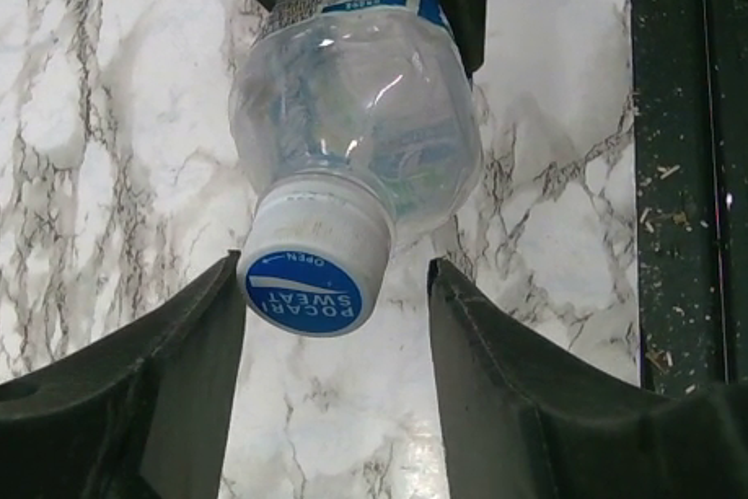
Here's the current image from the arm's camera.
### Along a one-metre shelf, which could you line up more of, end to end: the cap at (315, 258) or the bottle at (354, 128)?
The cap

### With y growing downward, would a filter keeping objects whose y is smaller than the y of the bottle at (354, 128) keep the cap at (315, 258)?
No

